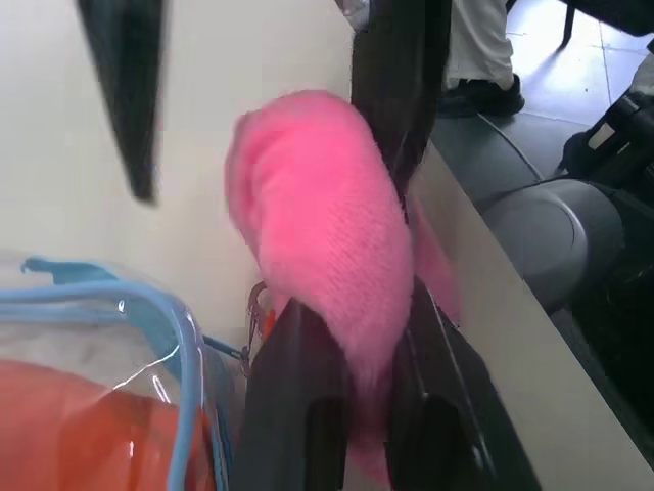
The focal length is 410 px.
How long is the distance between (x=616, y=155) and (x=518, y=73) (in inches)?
35.41

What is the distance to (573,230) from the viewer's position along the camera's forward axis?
272 millimetres

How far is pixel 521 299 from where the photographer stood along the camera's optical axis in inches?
5.54

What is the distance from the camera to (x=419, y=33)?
76 mm

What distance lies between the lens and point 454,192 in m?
0.169

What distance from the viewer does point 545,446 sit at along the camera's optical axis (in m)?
0.114

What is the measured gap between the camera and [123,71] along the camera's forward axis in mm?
73

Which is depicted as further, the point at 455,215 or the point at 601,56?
the point at 601,56

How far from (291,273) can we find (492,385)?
0.115ft

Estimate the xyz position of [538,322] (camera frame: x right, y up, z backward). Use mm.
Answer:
(72, -26, -136)

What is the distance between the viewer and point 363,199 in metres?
0.065

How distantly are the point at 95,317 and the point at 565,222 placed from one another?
0.933 feet

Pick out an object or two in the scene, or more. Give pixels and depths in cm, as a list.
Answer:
- fluffy pink pom-pom [327,234]: 6.3 cm

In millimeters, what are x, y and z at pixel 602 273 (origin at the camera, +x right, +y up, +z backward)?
(190, -18, -275)

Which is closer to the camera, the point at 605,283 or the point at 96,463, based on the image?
the point at 96,463

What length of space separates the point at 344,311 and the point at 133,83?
0.058 metres

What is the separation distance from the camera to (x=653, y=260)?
253mm
